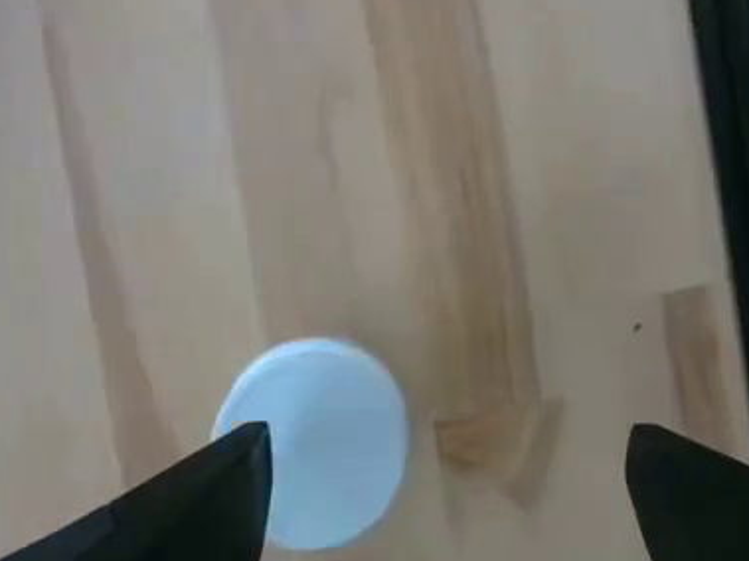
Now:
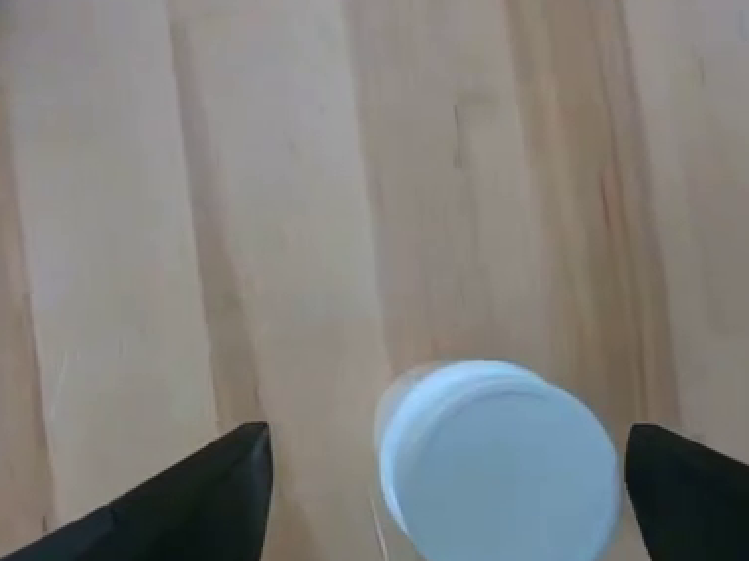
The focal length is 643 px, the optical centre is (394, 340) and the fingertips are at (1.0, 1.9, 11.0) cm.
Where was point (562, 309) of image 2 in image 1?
[426, 286]
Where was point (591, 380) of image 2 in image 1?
[453, 351]
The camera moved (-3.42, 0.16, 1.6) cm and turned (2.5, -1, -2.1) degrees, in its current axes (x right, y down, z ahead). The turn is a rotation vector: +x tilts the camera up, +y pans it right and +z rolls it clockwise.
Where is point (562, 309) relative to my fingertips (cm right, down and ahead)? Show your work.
Match in image 1: (426, 286)
Lens distortion: small
With the camera's turn undone = (426, 286) rotated by (-2.5, 1, 2.1) degrees = (439, 316)
Disparity in x = 439 − 562 = -123 px
Pixels from centre = 439 − 394 = 45 px
Depth = (focal length × move right − pixels from centre × move ahead) / disparity = (643 × (-3.42) − 45 × 1.6) / (-123) = (-2199.06 − 72) / (-123) = -2271.06 / (-123) = 18.5 cm
Right of the camera = (x − centre x) × depth / focal length = (562 − 394) × 18.5 / 643 = 4.8 cm
Down from the camera = (y − centre y) × depth / focal length = (309 − 340) × 18.5 / 643 = -0.9 cm
Offset = (right, down, depth) − fingertips = (4.8, -0.9, 18.5) − (1.0, 1.9, 11.0) = (3.8, -2.8, 7.5) cm
Between the fingers? no
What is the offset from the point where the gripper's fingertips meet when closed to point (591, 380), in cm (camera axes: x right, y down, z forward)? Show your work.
Match in image 1: (453, 351)
Lens distortion: small
With the camera's turn undone = (453, 351) rotated by (-2.5, 1, 2.1) degrees = (463, 382)
Disparity in x = 463 − 591 = -128 px
Pixels from centre = 463 − 394 = 69 px
Depth = (focal length × move right − pixels from centre × move ahead) / disparity = (643 × (-3.42) − 69 × 1.6) / (-128) = (-2199.06 − 110.4) / (-128) = -2309.46 / (-128) = 18.0 cm
Right of the camera = (x − centre x) × depth / focal length = (591 − 394) × 18.0 / 643 = 5.5 cm
Down from the camera = (y − centre y) × depth / focal length = (380 − 340) × 18.0 / 643 = 1.1 cm
Offset = (right, down, depth) − fingertips = (5.5, 1.1, 18.0) − (1.0, 1.9, 11.0) = (4.5, -0.8, 7.0) cm
Between the fingers? no
